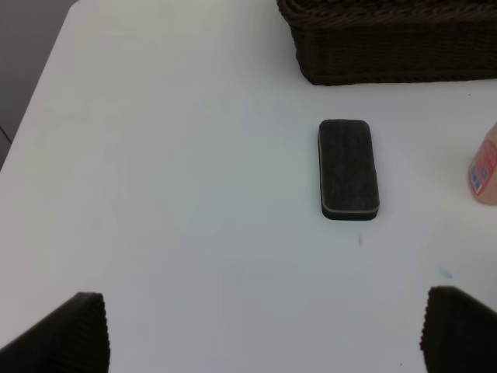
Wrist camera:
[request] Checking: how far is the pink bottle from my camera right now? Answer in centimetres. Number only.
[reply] 41
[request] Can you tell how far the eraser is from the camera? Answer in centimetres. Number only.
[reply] 44
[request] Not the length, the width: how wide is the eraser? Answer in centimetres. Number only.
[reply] 5
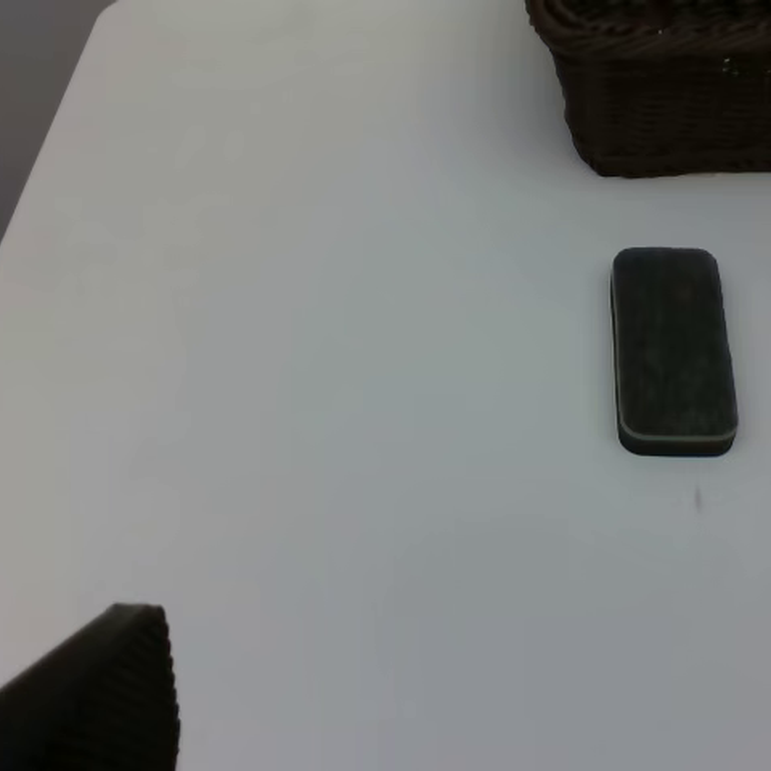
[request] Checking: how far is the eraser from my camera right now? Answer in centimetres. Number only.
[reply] 43
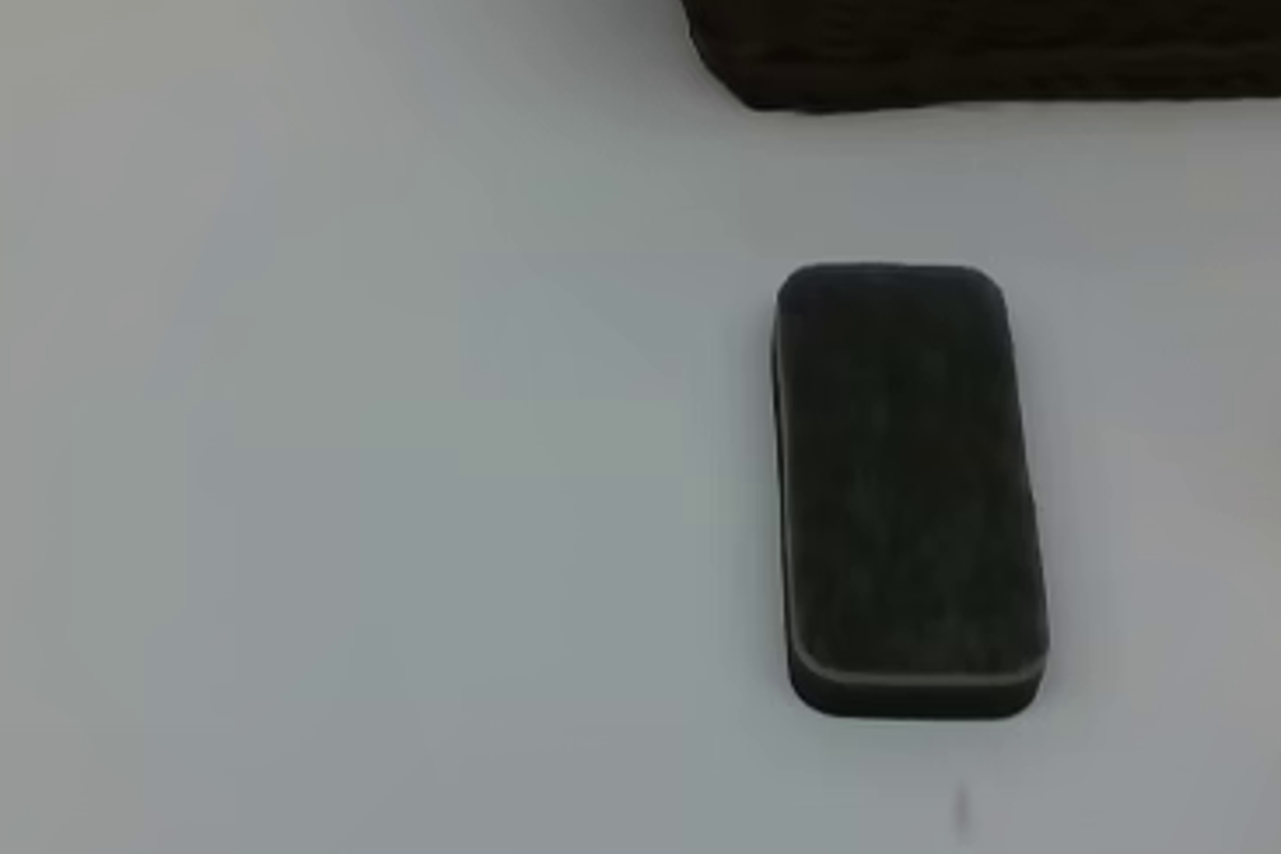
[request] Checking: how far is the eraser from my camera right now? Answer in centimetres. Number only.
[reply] 44
